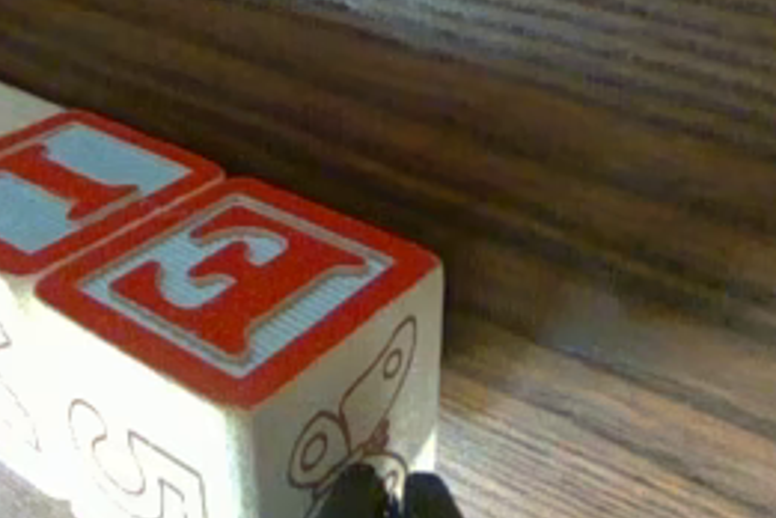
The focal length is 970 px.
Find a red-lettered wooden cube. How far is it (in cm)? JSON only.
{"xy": [236, 325], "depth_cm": 8.9}
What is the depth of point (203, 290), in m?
0.094
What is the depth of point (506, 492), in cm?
11.3
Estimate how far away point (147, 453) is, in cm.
8.9
